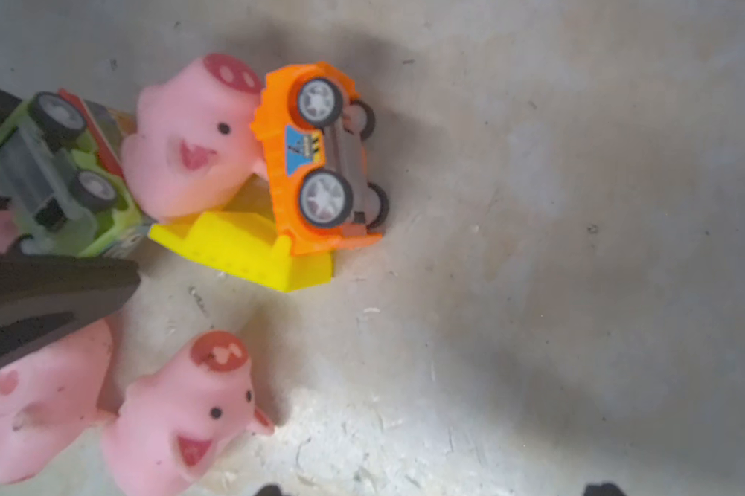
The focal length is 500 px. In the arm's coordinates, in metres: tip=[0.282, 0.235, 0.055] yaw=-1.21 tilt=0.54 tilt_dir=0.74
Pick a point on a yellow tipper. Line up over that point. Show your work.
Yellow tipper: at (246, 251)
Where the gripper would land: (495, 404)
Offset right in the picture ≈ -0.058 m
Offset up in the picture ≈ 0.039 m
Picture right, in the arm's axes = (cos(yaw), sin(yaw)) = (cos(-1.21), sin(-1.21)) = (0.353, -0.936)
Picture up, in the arm's axes = (-sin(yaw), cos(yaw)) = (0.936, 0.353)
Move = offset right × picture right + offset up × picture up = -0.058 × (0.353, -0.936) + 0.039 × (0.936, 0.353) = (0.016, 0.068) m
Goal = tip + move = (0.282, 0.235) + (0.016, 0.068) = (0.298, 0.303) m
Distance to move = √(0.016² + 0.068²) = 0.070 m
Already lined up (within 0.02 m)? 0.070 ≥ 0.02, so no
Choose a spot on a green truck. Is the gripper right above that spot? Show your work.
Green truck: at (53, 175)
Where the gripper would land: (495, 404)
Offset right in the picture ≈ -0.109 m
Offset up in the picture ≈ 0.057 m
Picture right, in the arm's axes = (cos(yaw), sin(yaw)) = (cos(-1.21), sin(-1.21)) = (0.353, -0.936)
Picture up, in the arm's axes = (-sin(yaw), cos(yaw)) = (0.936, 0.353)
Move = offset right × picture right + offset up × picture up = -0.109 × (0.353, -0.936) + 0.057 × (0.936, 0.353) = (0.015, 0.122) m
Goal = tip + move = (0.282, 0.235) + (0.015, 0.122) = (0.297, 0.357) m
Distance to move = √(0.015² + 0.122²) = 0.123 m
Lined up (within 0.02 m)? 0.123 ≥ 0.02, so no
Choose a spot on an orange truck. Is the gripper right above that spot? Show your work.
Orange truck: at (324, 155)
Where the gripper would land: (495, 404)
Offset right in the picture ≈ -0.036 m
Offset up in the picture ≈ 0.061 m
Picture right, in the arm's axes = (cos(yaw), sin(yaw)) = (cos(-1.21), sin(-1.21)) = (0.353, -0.936)
Picture up, in the arm's axes = (-sin(yaw), cos(yaw)) = (0.936, 0.353)
Move = offset right × picture right + offset up × picture up = -0.036 × (0.353, -0.936) + 0.061 × (0.936, 0.353) = (0.044, 0.055) m
Goal = tip + move = (0.282, 0.235) + (0.044, 0.055) = (0.326, 0.290) m
Distance to move = √(0.044² + 0.055²) = 0.070 m
Lined up (within 0.02 m)? 0.070 ≥ 0.02, so no
